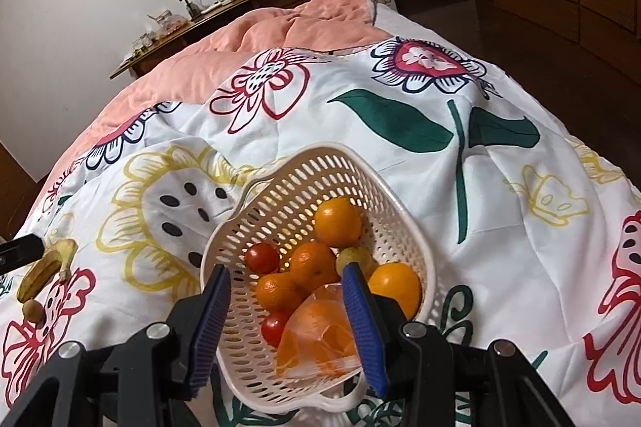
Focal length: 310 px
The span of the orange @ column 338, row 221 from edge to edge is 38 mm.
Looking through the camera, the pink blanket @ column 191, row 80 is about 703 mm away.
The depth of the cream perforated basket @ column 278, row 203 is 261 mm.
